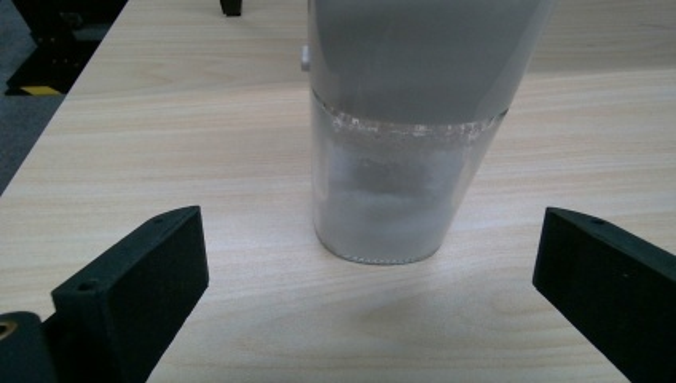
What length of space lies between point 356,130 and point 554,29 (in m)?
0.374

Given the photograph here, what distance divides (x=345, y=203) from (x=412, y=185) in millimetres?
33

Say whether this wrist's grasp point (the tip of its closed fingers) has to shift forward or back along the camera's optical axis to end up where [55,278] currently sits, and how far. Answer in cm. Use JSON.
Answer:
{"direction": "forward", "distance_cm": 6.6}

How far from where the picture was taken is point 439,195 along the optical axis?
0.151 m

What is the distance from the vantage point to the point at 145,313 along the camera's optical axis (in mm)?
67

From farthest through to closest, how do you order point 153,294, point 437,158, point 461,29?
point 437,158
point 461,29
point 153,294

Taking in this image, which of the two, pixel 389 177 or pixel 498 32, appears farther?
pixel 389 177

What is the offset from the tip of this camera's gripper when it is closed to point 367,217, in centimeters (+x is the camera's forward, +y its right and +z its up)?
(4.8, 0.4, -0.5)

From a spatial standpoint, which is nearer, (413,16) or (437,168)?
(413,16)

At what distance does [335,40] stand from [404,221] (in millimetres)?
86

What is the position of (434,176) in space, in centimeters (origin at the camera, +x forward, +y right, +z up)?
(14.0, 3.9, 0.6)

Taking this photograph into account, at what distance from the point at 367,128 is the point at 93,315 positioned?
0.096 metres

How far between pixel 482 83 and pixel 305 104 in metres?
0.191

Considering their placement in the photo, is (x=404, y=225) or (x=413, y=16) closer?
(x=413, y=16)

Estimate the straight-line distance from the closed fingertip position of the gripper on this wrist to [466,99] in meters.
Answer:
0.050

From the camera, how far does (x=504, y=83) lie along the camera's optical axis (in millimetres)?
115

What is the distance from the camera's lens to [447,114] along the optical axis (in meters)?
0.117

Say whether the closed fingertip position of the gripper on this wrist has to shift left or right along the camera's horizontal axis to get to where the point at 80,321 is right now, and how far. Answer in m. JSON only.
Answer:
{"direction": "left", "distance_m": 0.052}

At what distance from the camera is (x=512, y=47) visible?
104 millimetres

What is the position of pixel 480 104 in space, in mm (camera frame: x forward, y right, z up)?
(117, 48, 30)

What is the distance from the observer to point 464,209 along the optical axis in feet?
0.706

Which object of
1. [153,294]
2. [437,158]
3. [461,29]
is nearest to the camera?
[153,294]

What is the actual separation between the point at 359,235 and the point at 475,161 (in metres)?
0.064

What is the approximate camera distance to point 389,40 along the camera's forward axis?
0.101 meters

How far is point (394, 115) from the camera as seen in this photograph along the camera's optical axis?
118mm

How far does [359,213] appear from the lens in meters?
0.161

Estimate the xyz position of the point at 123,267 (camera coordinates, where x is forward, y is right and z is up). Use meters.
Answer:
(0.063, -0.039, -0.014)
